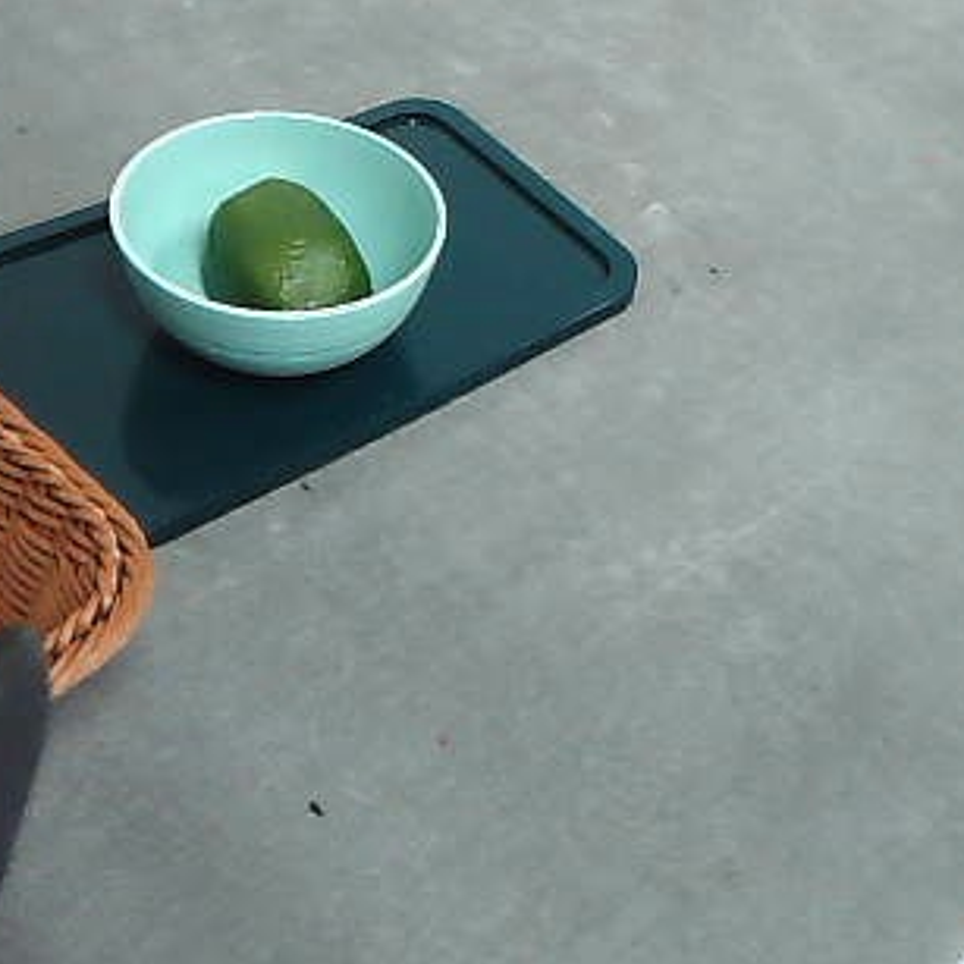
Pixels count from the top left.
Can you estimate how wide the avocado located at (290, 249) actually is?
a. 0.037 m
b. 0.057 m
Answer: b
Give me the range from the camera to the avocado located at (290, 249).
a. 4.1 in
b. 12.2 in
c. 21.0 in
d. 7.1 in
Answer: c
